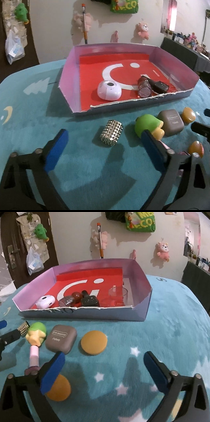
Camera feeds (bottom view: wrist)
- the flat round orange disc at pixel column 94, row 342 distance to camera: 13 centimetres
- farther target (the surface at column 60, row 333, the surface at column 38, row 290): the surface at column 38, row 290
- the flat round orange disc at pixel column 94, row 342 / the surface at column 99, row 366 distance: 3 centimetres
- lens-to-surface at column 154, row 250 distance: 90 centimetres
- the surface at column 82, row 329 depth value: 17 centimetres
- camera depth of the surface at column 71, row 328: 15 centimetres
